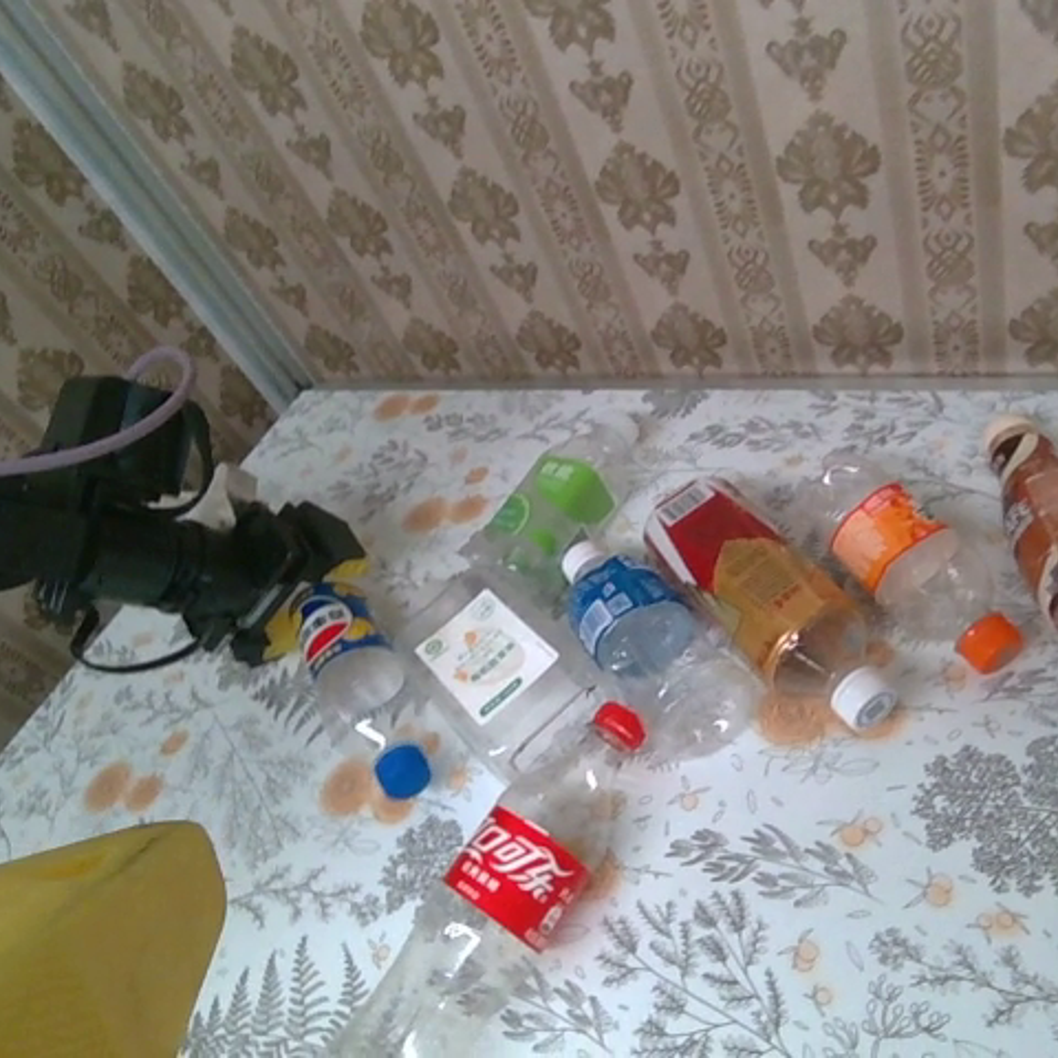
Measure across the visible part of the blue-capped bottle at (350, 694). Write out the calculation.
True size ≈ 5.8 cm
Edges: (317, 704), (404, 679)
Apparent size = √((404 - 317)² + (704 - 679)²) = 91 px
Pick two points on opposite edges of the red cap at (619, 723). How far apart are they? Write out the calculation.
True size ≈ 3.0 cm
Edges: (602, 706), (641, 745)
Apparent size = √((641 - 602)² + (745 - 706)²) = 55 px
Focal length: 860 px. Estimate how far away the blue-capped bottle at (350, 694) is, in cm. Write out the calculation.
Distance from the camera = focal length · true size / apparent size = 860 · 5.8 / 91 = 54.8 cm
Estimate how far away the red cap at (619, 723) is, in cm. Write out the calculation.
Distance from the camera = focal length · true size / apparent size = 860 · 3.0 / 55 = 46.9 cm
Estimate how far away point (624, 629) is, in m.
0.49
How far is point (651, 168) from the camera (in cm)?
60.9
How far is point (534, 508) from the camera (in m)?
0.59
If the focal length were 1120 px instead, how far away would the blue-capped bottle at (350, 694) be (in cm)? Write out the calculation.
Distance from the camera = focal length · true size / apparent size = 1120 · 5.8 / 91 = 71.4 cm
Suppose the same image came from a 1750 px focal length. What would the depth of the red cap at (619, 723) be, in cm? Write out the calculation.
Distance from the camera = focal length · true size / apparent size = 1750 · 3.0 / 55 = 95.5 cm
